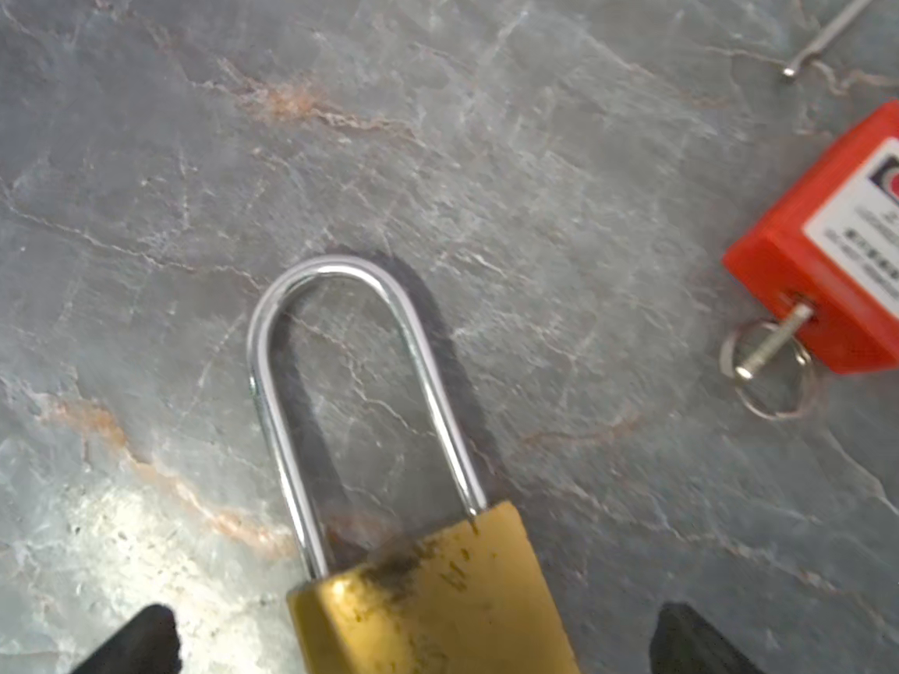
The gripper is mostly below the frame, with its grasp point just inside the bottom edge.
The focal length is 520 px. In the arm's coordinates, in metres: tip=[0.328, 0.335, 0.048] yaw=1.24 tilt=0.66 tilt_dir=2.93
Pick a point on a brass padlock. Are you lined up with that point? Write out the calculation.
Brass padlock: at (438, 654)
Where the gripper would land, going straight down: (416, 599)
Gap right in the image ≈ 0.005 m
Gap up in the image ≈ -0.010 m
Image right, in the arm's axes = (cos(yaw), sin(yaw)) = (cos(1.24), sin(1.24)) = (0.325, 0.946)
Image up, in the arm's axes = (-sin(yaw), cos(yaw)) = (-0.946, 0.325)
Move = gap right × image right + gap up × image up = 0.005 × (0.325, 0.946) + (-0.010) × (-0.946, 0.325) = (0.011, 0.001) m
Target = tip + move = (0.328, 0.335) + (0.011, 0.001) = (0.339, 0.336) m
Length of the move = √(0.011² + 0.001²) = 0.011 m
Lined up (within 0.02 m)? 0.011 < 0.02, so yes
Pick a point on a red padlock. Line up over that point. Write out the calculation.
Red padlock: at (885, 234)
Where the gripper would land, going straight down: (416, 599)
Gap right in the image ≈ 0.103 m
Gap up in the image ≈ 0.073 m
Image right, in the arm's axes = (cos(yaw), sin(yaw)) = (cos(1.24), sin(1.24)) = (0.325, 0.946)
Image up, in the arm's axes = (-sin(yaw), cos(yaw)) = (-0.946, 0.325)
Move = gap right × image right + gap up × image up = 0.103 × (0.325, 0.946) + 0.073 × (-0.946, 0.325) = (-0.036, 0.121) m
Target = tip + move = (0.328, 0.335) + (-0.036, 0.121) = (0.292, 0.456) m
Length of the move = √((-0.036)² + 0.121²) = 0.126 m
Lined up already (within 0.02 m)? 0.126 ≥ 0.02, so no
